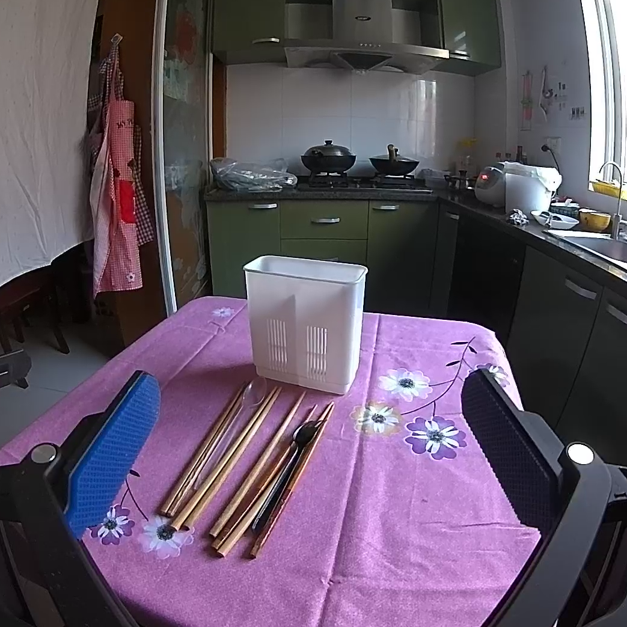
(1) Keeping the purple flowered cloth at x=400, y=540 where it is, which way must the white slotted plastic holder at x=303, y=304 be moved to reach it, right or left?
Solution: right
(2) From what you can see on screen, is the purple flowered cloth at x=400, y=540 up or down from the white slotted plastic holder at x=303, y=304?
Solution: down
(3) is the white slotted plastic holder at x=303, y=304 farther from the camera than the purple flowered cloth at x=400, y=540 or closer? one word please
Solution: farther
